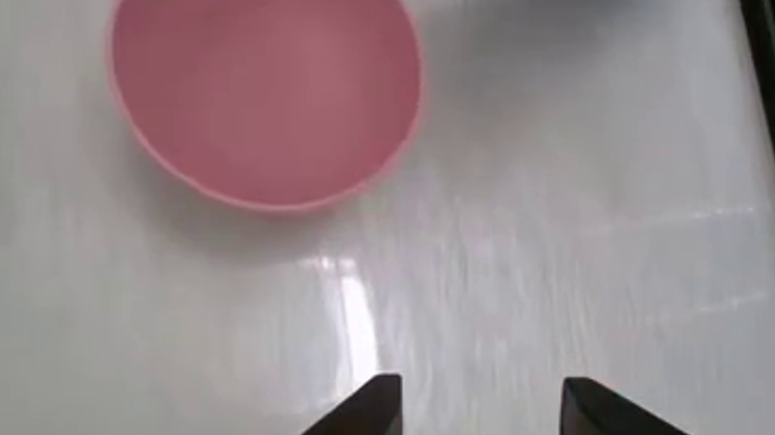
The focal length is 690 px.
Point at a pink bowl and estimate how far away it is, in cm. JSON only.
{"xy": [264, 39], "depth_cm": 39.4}
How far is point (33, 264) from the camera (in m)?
0.368
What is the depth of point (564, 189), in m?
0.477
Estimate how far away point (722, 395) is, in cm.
48.2
